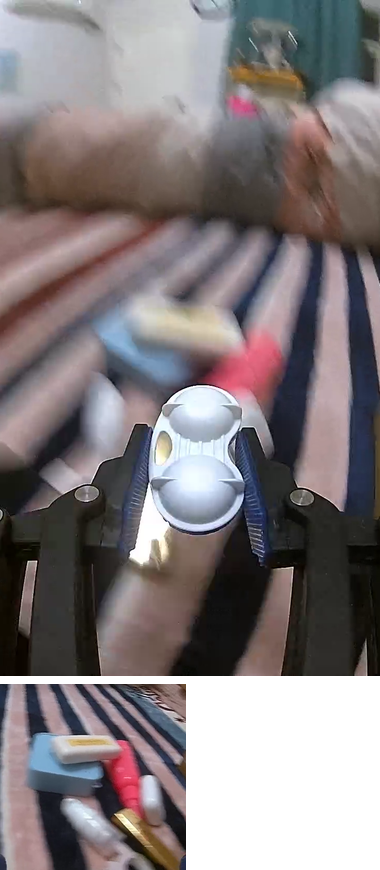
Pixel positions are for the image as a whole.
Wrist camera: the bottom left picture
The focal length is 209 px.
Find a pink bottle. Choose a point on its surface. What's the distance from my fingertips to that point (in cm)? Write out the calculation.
Where the fingertips would meet: at (93, 848), depth: about 13.1 cm
Pink bottle: at (123, 774), depth: about 24.4 cm
Forward = object depth - fingertip depth = 24.4 - 13.1 = 11.3 cm
Right of the fingertips: about 3.6 cm
Down from the fingertips: about -5.7 cm
Straight-line distance = sqrt(forward^2 + right^2 + down^2) = sqrt(11.3^2 + 3.6^2 + (-5.7)^2) = 13.2 cm
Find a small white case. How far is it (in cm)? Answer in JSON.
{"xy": [152, 800], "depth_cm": 21.1}
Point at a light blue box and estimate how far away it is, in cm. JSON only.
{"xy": [60, 771], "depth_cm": 21.1}
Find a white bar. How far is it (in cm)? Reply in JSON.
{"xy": [86, 749], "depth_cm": 21.9}
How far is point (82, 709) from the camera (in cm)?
40.6
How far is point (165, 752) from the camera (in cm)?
35.7
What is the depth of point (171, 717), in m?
0.514
